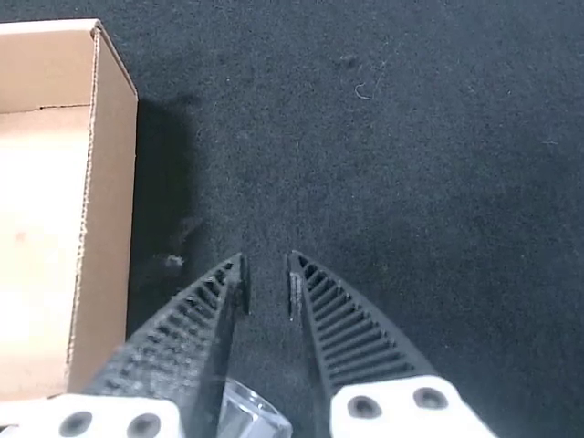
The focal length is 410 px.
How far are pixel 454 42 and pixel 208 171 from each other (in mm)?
149

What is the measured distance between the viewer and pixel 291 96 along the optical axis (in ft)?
0.715

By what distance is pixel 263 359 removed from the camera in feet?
0.574

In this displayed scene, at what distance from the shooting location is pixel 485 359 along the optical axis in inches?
6.71

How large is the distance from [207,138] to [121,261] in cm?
7.4

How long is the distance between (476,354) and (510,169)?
8.8cm

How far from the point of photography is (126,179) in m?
0.199

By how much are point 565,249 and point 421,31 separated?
133mm

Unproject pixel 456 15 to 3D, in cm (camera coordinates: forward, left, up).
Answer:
(23.0, -9.3, 11.0)

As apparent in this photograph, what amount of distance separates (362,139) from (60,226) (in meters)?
0.154

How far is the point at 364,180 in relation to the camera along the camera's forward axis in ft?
0.655

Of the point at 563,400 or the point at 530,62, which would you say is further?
the point at 530,62

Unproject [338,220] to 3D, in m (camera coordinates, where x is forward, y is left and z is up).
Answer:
(0.194, -0.024, -0.003)

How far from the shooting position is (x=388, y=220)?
192 mm

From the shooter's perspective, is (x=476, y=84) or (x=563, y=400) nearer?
(x=563, y=400)

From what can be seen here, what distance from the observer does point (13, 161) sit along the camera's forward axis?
210 millimetres

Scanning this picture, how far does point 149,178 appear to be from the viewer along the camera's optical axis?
206 mm

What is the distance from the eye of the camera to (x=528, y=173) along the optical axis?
0.645 ft

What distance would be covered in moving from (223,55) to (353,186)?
0.344 ft

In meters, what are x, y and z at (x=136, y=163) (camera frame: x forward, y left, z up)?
(0.213, 0.078, 0.026)
